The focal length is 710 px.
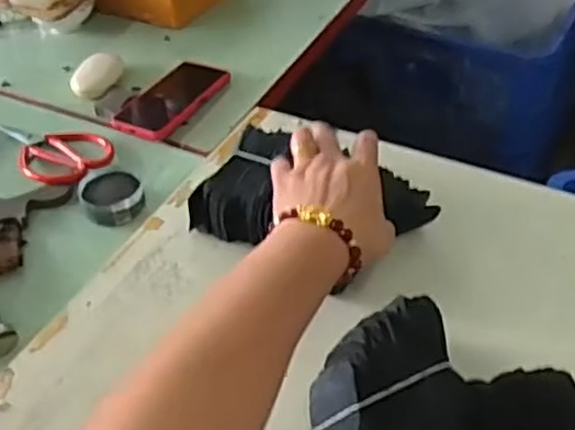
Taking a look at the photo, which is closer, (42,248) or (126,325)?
(126,325)

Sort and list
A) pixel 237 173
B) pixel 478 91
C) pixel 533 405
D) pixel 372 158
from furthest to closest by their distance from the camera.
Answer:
1. pixel 478 91
2. pixel 237 173
3. pixel 372 158
4. pixel 533 405

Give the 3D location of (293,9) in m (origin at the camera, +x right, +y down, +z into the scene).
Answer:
(0.009, -0.316, 1.089)

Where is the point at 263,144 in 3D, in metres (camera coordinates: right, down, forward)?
(-0.022, -0.064, 0.645)

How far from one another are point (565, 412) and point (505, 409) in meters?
0.033

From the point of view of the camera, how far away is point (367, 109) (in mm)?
1242

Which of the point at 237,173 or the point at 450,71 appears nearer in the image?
the point at 237,173

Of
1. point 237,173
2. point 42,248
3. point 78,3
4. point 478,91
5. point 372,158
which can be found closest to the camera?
point 372,158

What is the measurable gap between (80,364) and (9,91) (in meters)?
0.512

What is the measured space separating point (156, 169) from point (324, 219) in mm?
366

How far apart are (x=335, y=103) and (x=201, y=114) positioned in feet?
1.304

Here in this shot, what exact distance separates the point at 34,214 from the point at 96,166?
0.286 feet

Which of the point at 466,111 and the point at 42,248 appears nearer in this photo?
the point at 42,248

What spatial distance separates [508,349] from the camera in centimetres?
57.3

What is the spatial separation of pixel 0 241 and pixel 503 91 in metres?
0.922

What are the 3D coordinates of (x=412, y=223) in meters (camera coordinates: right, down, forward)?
(0.102, 0.006, 0.604)

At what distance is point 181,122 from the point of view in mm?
850

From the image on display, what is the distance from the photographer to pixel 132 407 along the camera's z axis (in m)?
0.316

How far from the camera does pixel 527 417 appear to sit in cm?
41.4

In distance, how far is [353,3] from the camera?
108.6 cm

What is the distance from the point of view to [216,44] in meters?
0.998

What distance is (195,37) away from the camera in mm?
1013

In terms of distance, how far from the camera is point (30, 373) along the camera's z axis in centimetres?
53.2
